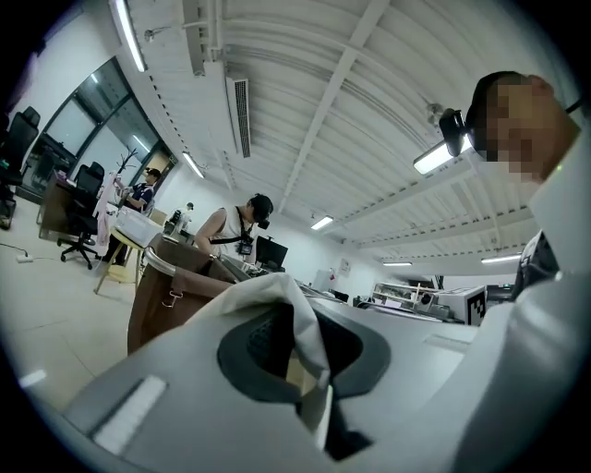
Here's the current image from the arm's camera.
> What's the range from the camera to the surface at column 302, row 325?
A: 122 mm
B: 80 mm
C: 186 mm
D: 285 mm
B
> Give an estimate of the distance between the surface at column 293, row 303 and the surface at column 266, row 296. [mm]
19 mm
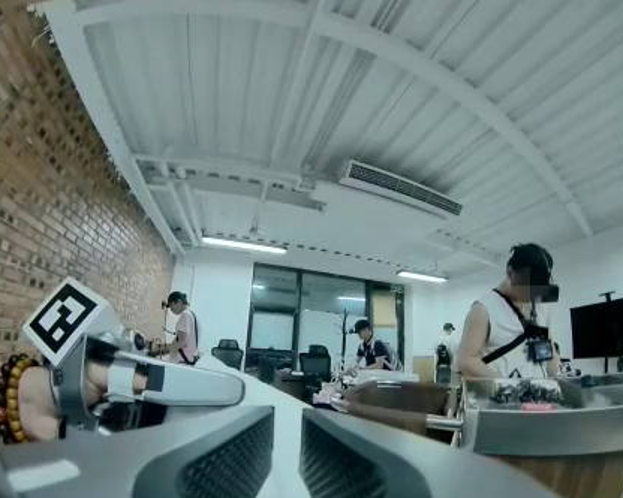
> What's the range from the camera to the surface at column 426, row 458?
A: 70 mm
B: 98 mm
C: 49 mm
C
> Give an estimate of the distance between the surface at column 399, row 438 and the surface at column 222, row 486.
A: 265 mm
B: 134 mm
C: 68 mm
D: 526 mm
C
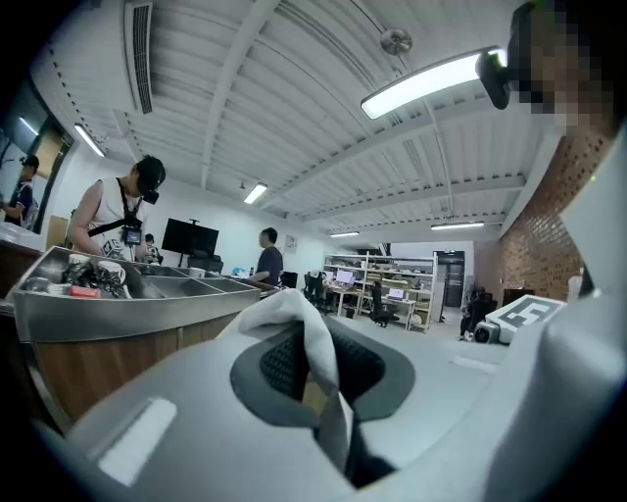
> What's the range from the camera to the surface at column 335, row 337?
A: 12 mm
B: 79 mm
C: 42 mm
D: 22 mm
B
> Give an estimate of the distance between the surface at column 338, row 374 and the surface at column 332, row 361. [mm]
11 mm
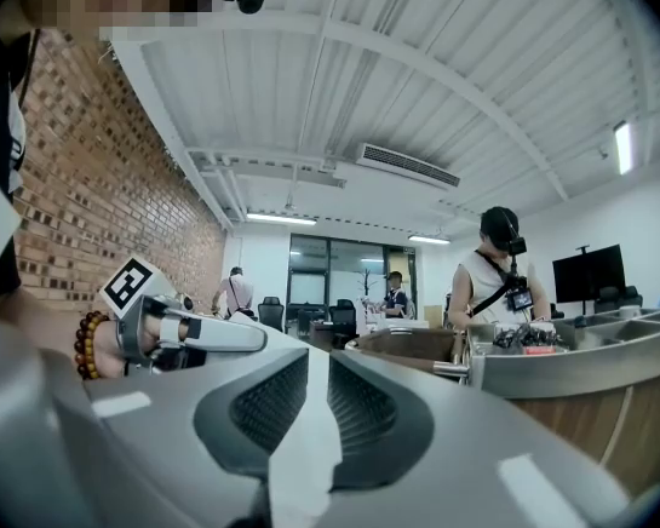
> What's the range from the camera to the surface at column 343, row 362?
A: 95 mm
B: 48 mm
A
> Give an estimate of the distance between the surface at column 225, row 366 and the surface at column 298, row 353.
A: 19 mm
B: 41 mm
B
